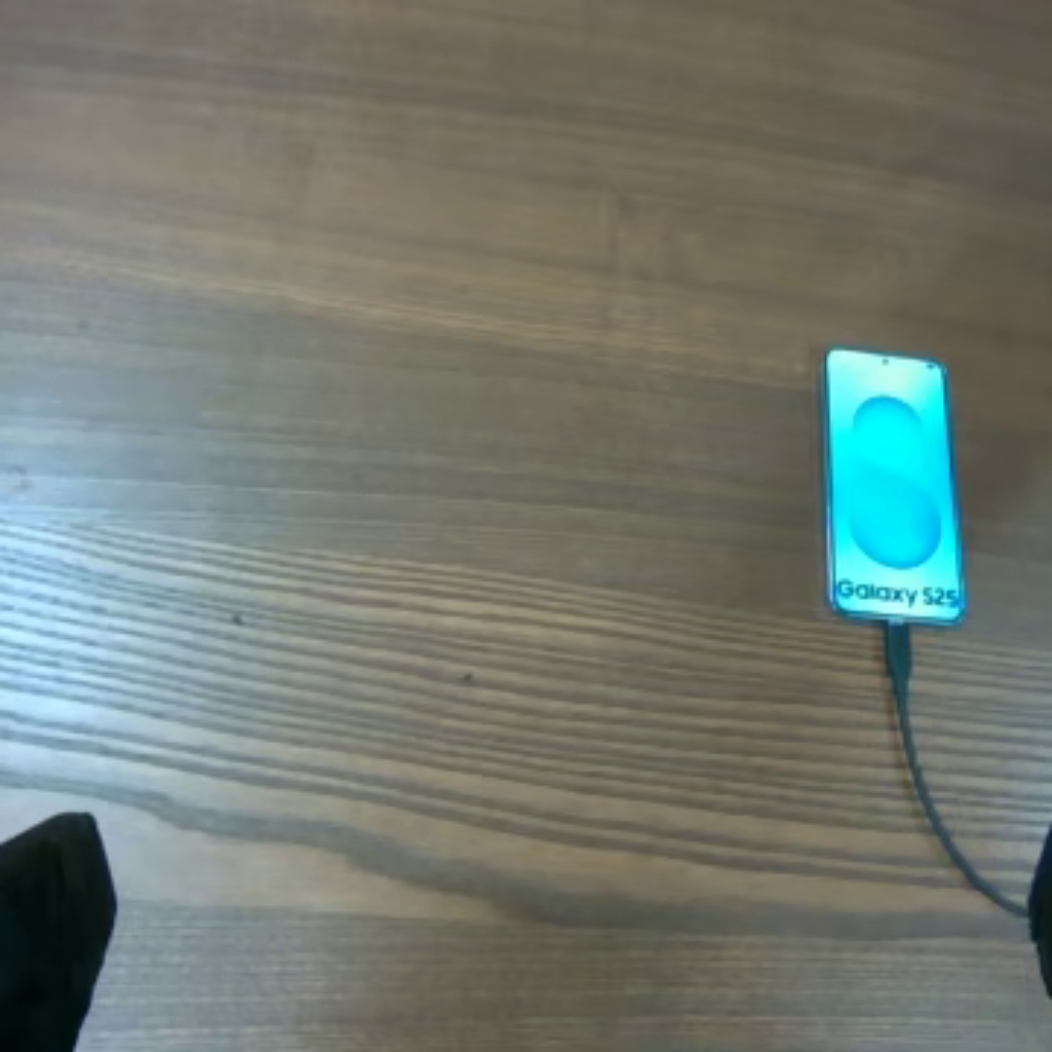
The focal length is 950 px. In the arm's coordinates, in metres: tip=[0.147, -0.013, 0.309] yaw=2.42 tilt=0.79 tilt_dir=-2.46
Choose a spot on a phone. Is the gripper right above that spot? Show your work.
Phone: pixel (898, 550)
Spot straight below the gripper: (445, 847)
Offset right in the picture ≈ 0.218 m
Offset up in the picture ≈ 0.144 m
Picture right, in the arm's axes = (cos(yaw), sin(yaw)) = (cos(2.42), sin(2.42)) = (-0.751, 0.661)
Picture up, in the arm's axes = (-sin(yaw), cos(yaw)) = (-0.661, -0.751)
Move = offset right * picture right + offset up * picture up = 0.218 * (-0.751, 0.661) + 0.144 * (-0.661, -0.751) = (-0.259, 0.036) m
Target = tip + move = (0.147, -0.013) + (-0.259, 0.036) = (-0.112, 0.023) m
Distance to move = sqrt((-0.259)^2 + 0.036^2) = 0.261 m
Lined up (within 0.02 m)? 0.261 >= 0.02, so no
